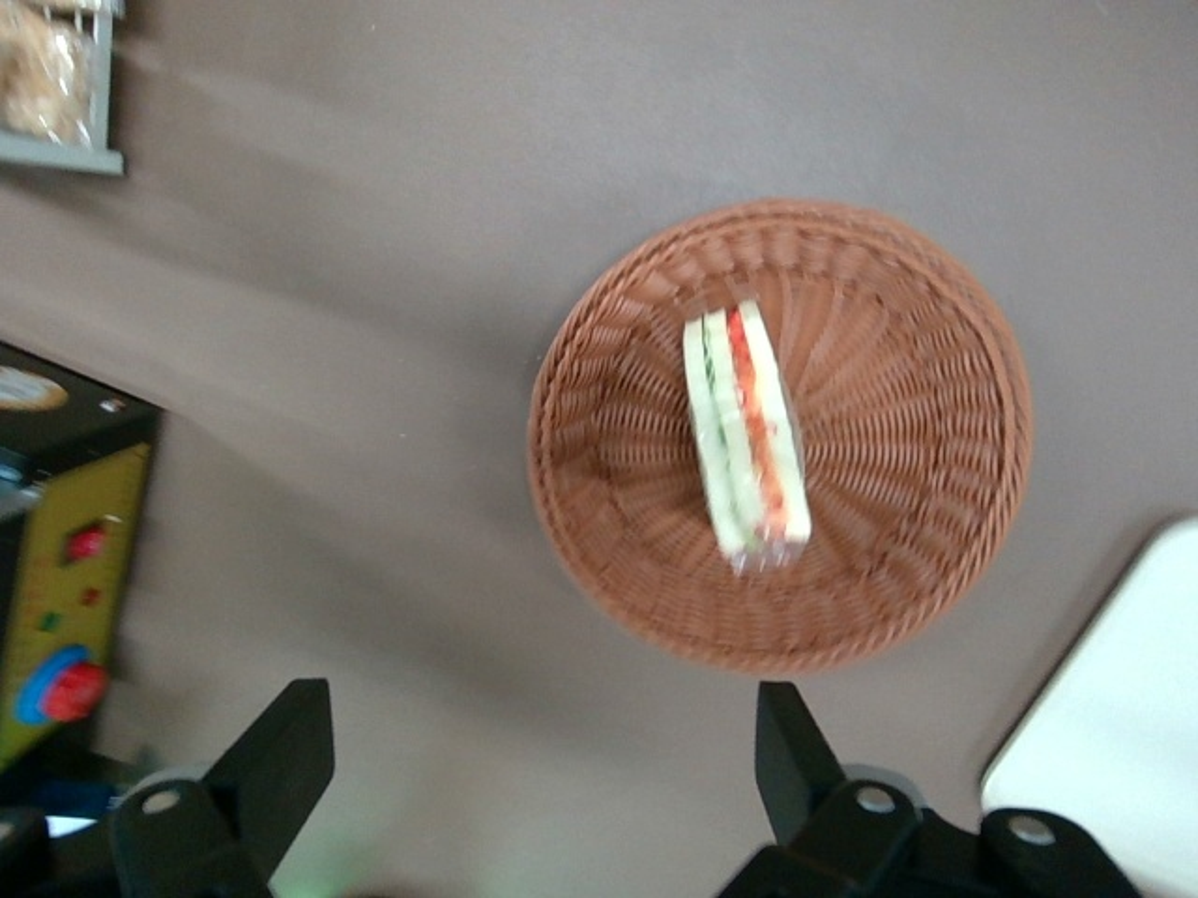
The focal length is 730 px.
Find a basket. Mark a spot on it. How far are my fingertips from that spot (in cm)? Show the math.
Where the fingertips would meet: pixel (550, 691), depth ~ 16.3 cm
Basket: pixel (918, 358), depth ~ 44.4 cm
Ahead = object depth - fingertip depth = 44.4 - 16.3 = 28.1 cm
Right of the fingertips ~ 20.5 cm
Down from the fingertips ~ -11.4 cm
Straight-line distance = sqrt(ahead**2 + right**2 + down**2) = sqrt(28.1**2 + 20.5**2 + (-11.4)**2) = 36.6 cm
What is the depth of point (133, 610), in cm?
57.2
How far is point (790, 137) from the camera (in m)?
0.430
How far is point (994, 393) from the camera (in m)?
0.414
